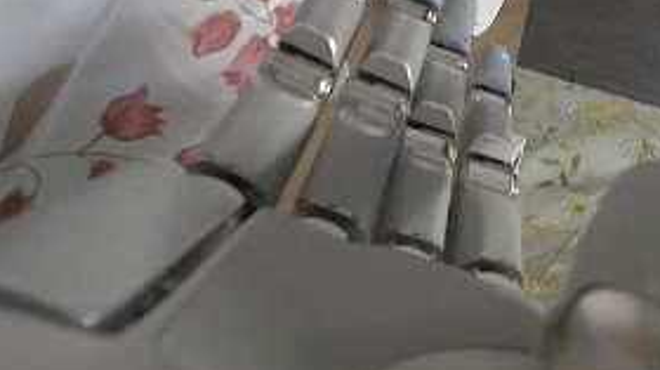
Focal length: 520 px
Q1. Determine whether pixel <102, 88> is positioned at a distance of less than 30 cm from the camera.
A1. yes

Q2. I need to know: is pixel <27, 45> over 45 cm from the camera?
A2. no

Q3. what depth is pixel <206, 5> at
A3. approx. 21.7 cm

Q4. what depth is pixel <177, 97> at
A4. approx. 22.5 cm

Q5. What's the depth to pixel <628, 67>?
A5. approx. 174.5 cm

